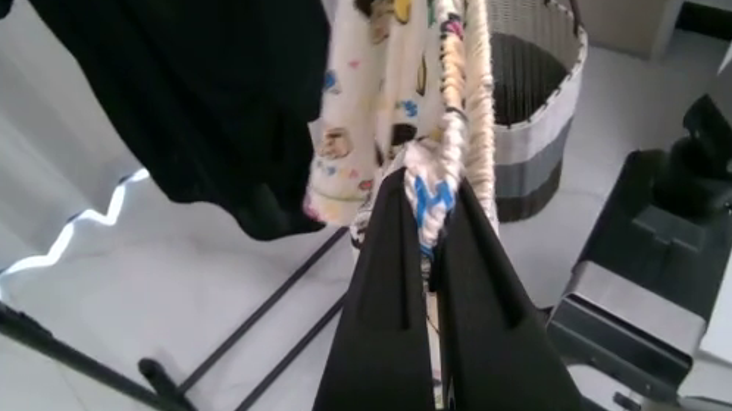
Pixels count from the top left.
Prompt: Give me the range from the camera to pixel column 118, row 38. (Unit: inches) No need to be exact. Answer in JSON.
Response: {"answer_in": 23}

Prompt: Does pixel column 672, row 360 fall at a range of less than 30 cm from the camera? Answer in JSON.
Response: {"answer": false}

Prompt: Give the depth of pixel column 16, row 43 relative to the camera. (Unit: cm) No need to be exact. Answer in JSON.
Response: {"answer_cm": 106}

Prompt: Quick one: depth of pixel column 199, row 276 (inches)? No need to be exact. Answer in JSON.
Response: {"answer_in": 49}

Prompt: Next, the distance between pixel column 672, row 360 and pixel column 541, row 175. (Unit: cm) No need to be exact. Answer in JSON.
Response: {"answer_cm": 56}

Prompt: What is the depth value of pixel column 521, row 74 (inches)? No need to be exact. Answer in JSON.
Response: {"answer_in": 48}

